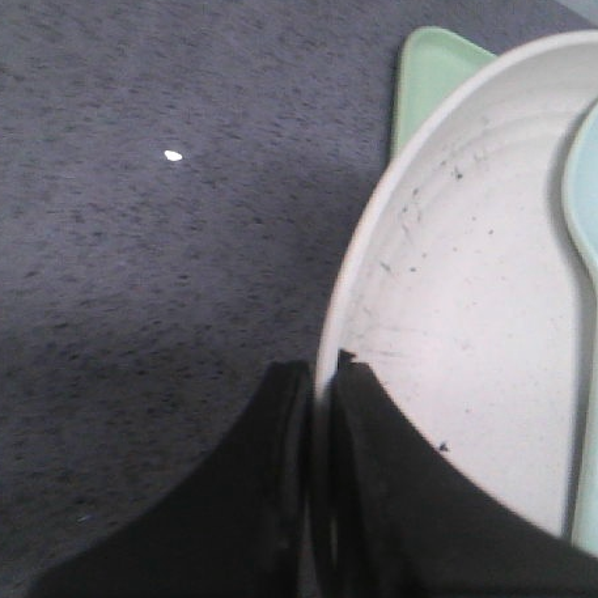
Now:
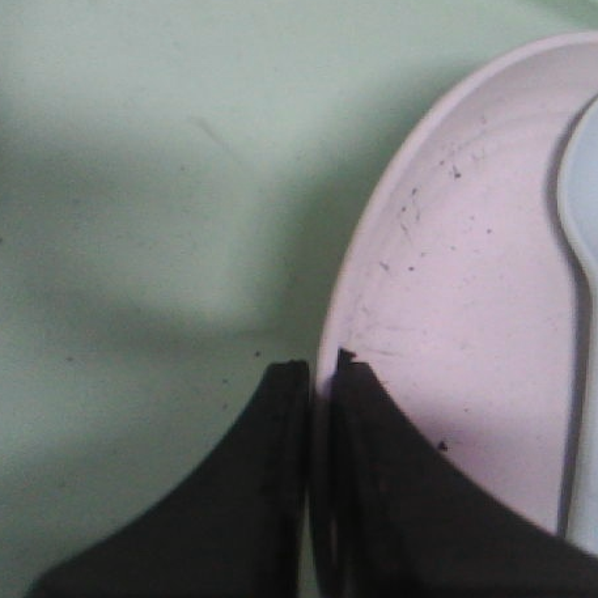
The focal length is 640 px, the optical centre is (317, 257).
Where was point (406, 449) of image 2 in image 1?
on the gripper
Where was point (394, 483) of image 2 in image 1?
on the gripper
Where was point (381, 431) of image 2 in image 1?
on the gripper
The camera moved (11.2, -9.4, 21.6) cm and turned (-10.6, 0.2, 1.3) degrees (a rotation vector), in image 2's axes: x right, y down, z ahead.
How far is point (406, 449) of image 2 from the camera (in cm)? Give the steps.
Match in image 1: it moves with the camera, so can't triangulate
Depth ≈ 8.8 cm
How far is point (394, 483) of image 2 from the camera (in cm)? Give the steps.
Match in image 1: it moves with the camera, so can't triangulate
Depth ≈ 7.7 cm
